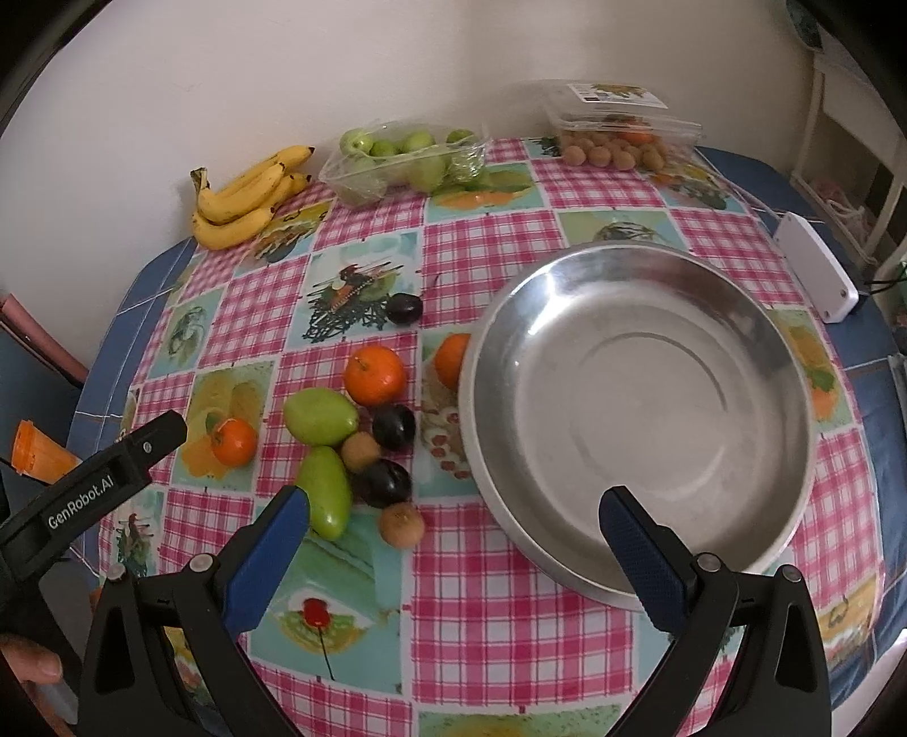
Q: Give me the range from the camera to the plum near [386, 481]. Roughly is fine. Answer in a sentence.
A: The plum near [386, 481] is at a depth of 18 centimetres.
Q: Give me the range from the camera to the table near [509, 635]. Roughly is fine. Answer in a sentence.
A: The table near [509, 635] is at a depth of 15 centimetres.
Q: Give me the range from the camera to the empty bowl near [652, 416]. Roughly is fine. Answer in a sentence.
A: The empty bowl near [652, 416] is at a depth of 19 centimetres.
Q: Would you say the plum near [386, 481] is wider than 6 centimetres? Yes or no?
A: No.
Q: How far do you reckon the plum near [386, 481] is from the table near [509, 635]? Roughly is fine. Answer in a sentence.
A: The distance of the plum near [386, 481] from the table near [509, 635] is about 11 centimetres.
